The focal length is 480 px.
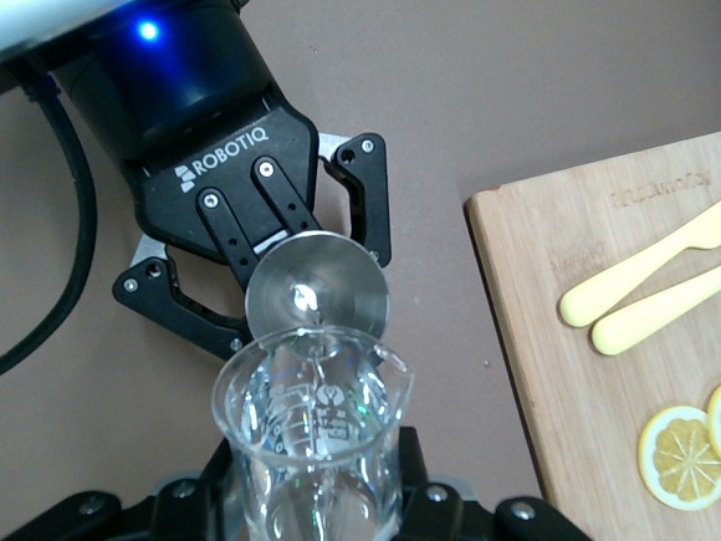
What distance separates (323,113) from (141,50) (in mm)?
154

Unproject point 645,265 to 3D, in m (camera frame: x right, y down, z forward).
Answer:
(0.168, -0.003, 0.282)

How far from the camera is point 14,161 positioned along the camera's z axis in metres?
0.274

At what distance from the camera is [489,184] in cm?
30.1

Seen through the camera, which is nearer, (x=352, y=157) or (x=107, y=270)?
(x=352, y=157)

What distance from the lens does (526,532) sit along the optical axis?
10.0 centimetres

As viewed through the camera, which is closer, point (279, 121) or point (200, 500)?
point (200, 500)

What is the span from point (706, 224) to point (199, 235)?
0.957 feet

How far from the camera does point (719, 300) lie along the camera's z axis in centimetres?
29.2

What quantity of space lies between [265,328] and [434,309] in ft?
0.495

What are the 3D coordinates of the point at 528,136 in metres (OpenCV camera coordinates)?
(0.107, -0.086, 0.307)

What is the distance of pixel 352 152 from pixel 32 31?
119 millimetres

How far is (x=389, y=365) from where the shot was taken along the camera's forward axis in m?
0.143

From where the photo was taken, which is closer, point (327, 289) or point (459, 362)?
point (327, 289)

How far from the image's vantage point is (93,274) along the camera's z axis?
273 millimetres

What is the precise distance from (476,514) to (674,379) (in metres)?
0.230

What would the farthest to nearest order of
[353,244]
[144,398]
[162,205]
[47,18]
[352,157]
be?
[144,398] → [352,157] → [162,205] → [353,244] → [47,18]

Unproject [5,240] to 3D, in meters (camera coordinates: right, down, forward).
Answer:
(-0.202, -0.017, 0.269)

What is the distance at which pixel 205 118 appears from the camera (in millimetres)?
163

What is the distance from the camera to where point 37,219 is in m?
0.272

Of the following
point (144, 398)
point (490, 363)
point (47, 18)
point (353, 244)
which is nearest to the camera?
point (47, 18)

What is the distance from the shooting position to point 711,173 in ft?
0.983

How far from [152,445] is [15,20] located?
9.23 inches
